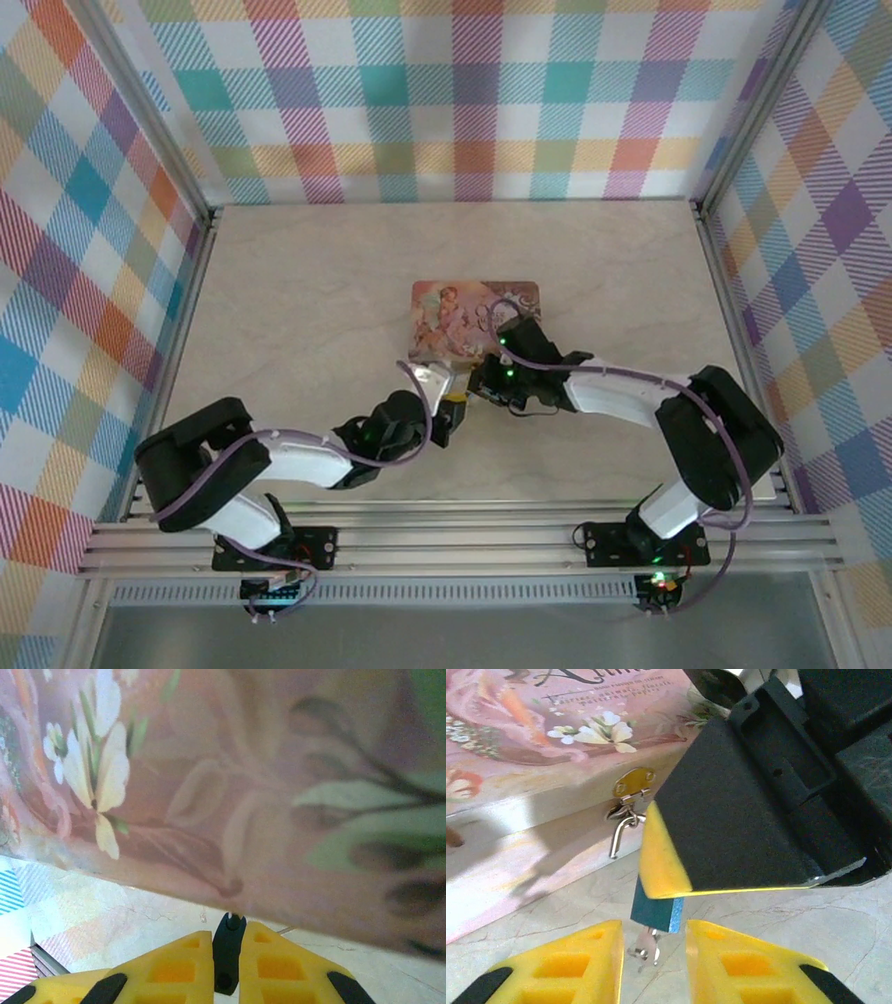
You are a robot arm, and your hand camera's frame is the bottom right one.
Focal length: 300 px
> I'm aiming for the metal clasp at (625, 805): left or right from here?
left
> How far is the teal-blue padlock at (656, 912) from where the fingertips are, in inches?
~1.1 inches
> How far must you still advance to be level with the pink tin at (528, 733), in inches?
~2.1 inches
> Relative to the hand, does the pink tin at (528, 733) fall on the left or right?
left
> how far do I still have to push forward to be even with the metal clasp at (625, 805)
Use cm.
~6.1 centimetres
